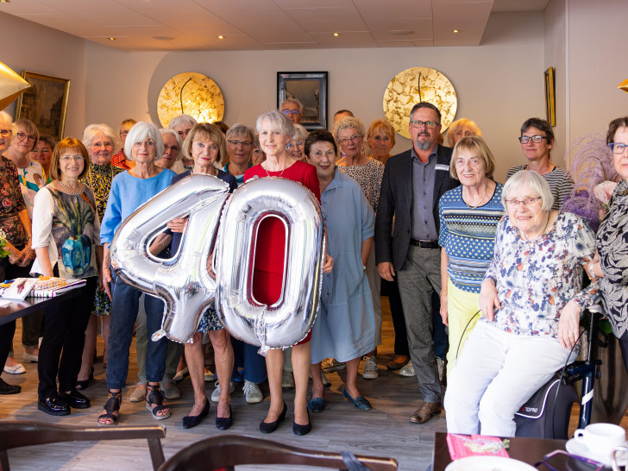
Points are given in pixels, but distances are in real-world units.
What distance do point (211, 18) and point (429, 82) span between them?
2882 millimetres

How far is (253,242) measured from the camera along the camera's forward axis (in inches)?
103

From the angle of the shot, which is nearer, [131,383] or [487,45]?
[131,383]

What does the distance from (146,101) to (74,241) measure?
212 inches

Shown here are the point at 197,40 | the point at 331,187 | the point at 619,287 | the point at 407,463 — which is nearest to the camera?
the point at 619,287

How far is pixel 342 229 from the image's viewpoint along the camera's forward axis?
11.1 feet

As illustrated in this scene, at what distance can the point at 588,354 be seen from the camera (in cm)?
230

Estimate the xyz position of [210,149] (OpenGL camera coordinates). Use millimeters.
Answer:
(-525, 434, -3109)

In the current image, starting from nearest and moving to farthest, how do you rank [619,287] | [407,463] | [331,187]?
[619,287] < [407,463] < [331,187]

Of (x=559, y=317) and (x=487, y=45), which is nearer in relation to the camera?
(x=559, y=317)

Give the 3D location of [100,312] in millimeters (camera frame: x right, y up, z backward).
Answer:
(-1288, -466, -3713)

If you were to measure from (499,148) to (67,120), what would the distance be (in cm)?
545

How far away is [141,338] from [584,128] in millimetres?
4479

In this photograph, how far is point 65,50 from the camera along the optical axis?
767 centimetres

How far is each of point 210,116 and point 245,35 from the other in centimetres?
143

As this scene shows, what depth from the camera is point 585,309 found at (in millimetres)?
2297

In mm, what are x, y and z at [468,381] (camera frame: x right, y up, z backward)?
(610, -576, -2426)

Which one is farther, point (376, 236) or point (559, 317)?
point (376, 236)

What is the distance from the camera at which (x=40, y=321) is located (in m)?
4.32

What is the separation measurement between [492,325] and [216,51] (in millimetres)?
6573

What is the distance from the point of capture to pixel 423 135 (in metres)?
3.26

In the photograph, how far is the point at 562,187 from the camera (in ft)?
10.8

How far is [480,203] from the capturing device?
2846mm
